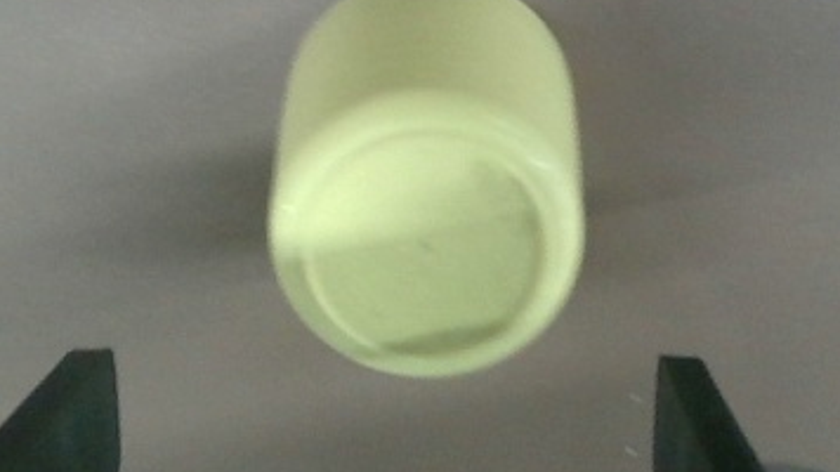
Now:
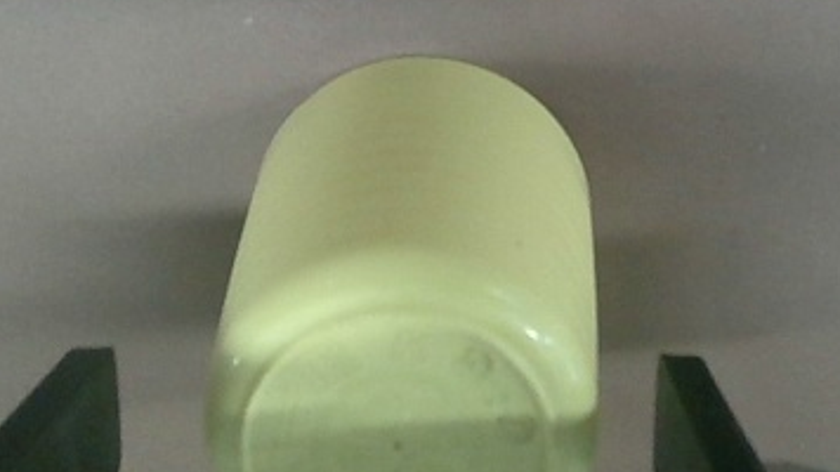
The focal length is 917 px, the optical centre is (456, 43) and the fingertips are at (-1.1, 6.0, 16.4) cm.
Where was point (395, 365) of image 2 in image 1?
[417, 180]
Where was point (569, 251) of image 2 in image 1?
[555, 103]
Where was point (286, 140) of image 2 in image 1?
[309, 42]
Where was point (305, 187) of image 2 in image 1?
[331, 68]
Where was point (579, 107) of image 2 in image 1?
[572, 35]
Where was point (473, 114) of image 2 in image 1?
[468, 4]
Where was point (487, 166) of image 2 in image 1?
[482, 43]
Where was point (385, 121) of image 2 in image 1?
[394, 17]
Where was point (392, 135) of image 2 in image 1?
[401, 25]
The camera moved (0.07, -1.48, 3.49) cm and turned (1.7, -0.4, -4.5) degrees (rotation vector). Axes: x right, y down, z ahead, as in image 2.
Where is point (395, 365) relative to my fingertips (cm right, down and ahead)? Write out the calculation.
Match in image 1: (417, 180)
Lens distortion: small
Corrected for the turn = (417, 180) rotated by (-1.7, 0.4, 4.5) degrees = (411, 205)
Disparity in y = 205 - 365 = -160 px
Pixels from centre = 205 - 43 = 162 px
Depth = (focal length · move down - pixels from centre · move ahead) / disparity = (917 · (-1.48) - 162 · 3.49) / (-160) = (-1357.16 - 565.38) / (-160) = -1922.54 / (-160) = 12.0 cm
Right of the camera = (x - centre x) · depth / focal length = (395 - 456) · 12.0 / 917 = -0.8 cm
Down from the camera = (y - centre y) · depth / focal length = (365 - 43) · 12.0 / 917 = 4.2 cm
Offset = (right, down, depth) - fingertips = (-0.8, 4.2, 12.0) - (-1.1, 6.0, 16.4) = (0.3, -1.8, -4.4) cm
Between the fingers? no
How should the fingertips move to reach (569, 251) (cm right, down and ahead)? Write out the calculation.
Match in image 1: (555, 103)
Lens distortion: small
Corrected for the turn = (555, 103) rotated by (-1.7, 0.4, 4.5) degrees = (556, 138)
Disparity in y = 138 - 251 = -113 px
Pixels from centre = 138 - 43 = 95 px
Depth = (focal length · move down - pixels from centre · move ahead) / disparity = (917 · (-1.48) - 95 · 3.49) / (-113) = (-1357.16 - 331.55) / (-113) = -1688.71 / (-113) = 14.9 cm
Right of the camera = (x - centre x) · depth / focal length = (569 - 456) · 14.9 / 917 = 1.8 cm
Down from the camera = (y - centre y) · depth / focal length = (251 - 43) · 14.9 / 917 = 3.4 cm
Offset = (right, down, depth) - fingertips = (1.8, 3.4, 14.9) - (-1.1, 6.0, 16.4) = (2.9, -2.6, -1.5) cm
Between the fingers? no
